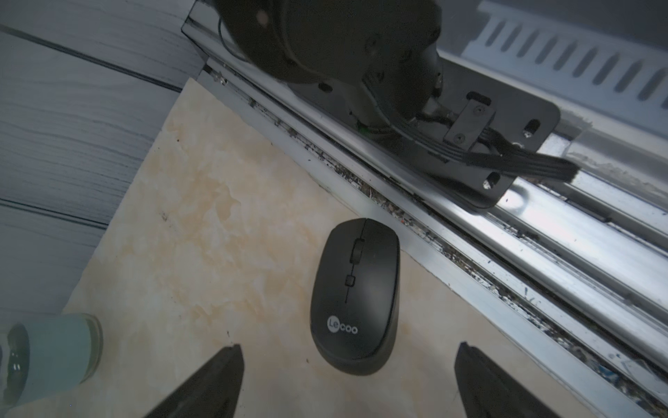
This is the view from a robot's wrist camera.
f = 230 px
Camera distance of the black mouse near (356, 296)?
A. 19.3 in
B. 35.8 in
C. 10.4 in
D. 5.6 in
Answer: D. 5.6 in
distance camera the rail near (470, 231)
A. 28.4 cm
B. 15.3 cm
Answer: B. 15.3 cm
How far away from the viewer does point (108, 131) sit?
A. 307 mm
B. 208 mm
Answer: A. 307 mm
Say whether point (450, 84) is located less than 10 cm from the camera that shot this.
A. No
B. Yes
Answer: A. No
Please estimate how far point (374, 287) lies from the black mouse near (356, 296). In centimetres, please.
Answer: 1.2 cm
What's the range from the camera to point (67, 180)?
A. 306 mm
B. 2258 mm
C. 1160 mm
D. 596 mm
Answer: A. 306 mm
